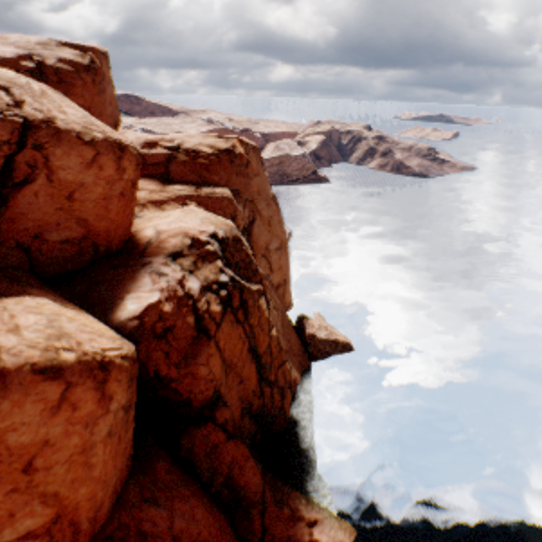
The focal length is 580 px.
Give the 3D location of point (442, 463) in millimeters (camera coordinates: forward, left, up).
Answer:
(43032, -12274, -13107)

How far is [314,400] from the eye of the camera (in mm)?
50404

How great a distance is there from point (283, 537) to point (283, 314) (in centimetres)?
2328

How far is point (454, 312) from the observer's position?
66.9m

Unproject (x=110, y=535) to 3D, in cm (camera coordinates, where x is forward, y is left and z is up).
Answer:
(2931, 704, -1149)

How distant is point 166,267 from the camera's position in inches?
1466

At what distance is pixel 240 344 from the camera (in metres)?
39.3

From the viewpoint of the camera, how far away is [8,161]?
33.5 metres

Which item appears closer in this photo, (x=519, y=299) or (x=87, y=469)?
(x=87, y=469)

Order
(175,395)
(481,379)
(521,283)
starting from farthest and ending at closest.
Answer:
(521,283) > (481,379) > (175,395)

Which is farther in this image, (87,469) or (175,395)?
(175,395)

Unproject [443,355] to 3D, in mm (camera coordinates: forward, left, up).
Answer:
(57534, -17076, -7781)

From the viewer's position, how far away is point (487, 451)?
44.2 meters

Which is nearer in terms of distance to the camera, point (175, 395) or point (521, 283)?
point (175, 395)

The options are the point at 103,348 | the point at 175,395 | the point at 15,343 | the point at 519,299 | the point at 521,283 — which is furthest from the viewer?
the point at 521,283

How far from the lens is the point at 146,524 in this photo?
98.7 ft

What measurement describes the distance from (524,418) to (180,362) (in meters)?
29.4

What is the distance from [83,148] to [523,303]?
55.1m

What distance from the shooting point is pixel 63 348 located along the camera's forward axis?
27.5 m

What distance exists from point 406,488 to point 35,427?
24910 millimetres

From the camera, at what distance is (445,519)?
1505 inches

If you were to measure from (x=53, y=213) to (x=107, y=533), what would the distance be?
1754 cm

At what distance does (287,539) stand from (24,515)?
14845mm
